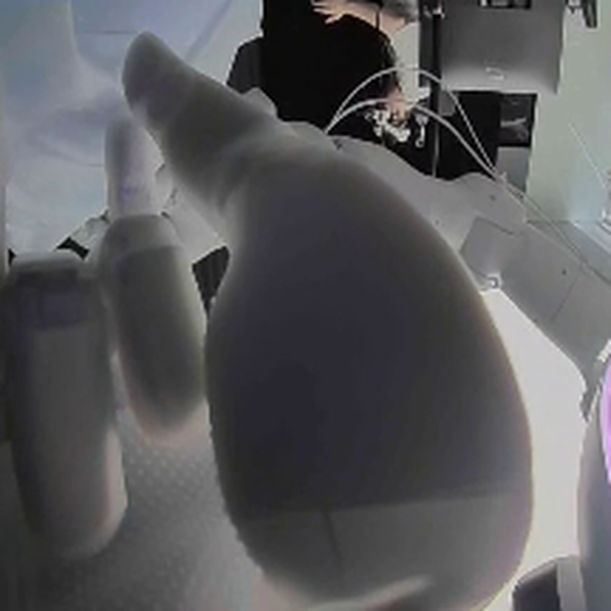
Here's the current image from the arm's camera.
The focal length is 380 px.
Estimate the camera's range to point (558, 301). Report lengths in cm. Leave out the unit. 47.5
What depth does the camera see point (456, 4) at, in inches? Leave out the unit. 46.1
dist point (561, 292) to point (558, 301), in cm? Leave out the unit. 1.0
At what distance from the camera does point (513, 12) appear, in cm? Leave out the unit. 114.4
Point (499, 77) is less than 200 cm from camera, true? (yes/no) Yes
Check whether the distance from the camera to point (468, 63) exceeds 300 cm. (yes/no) No
